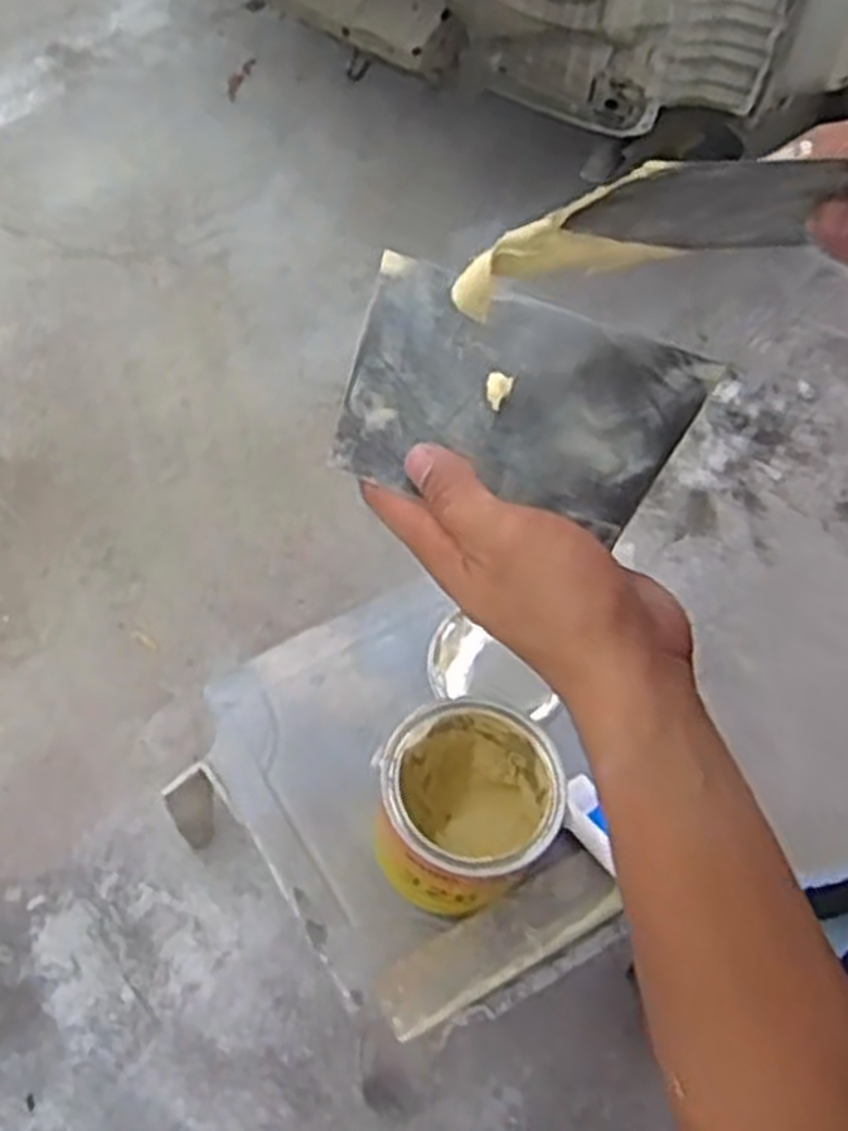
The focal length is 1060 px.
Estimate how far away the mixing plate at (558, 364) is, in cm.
42.2
